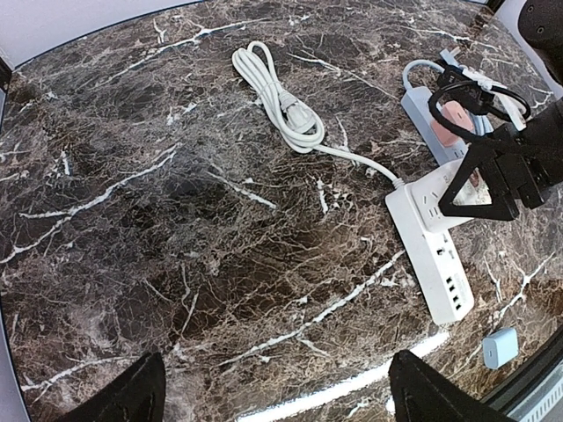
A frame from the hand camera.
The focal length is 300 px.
camera depth of the spot at (x=288, y=329) - 0.288 m
camera depth of the spot at (x=531, y=225) - 0.350 m
camera depth of the spot at (x=126, y=212) - 0.307 m
camera depth of the spot at (x=266, y=156) - 0.339 m
camera depth of the spot at (x=237, y=189) - 0.325 m
camera depth of the spot at (x=322, y=54) - 0.395 m
the spot at (x=276, y=335) z distance from camera - 0.285 m
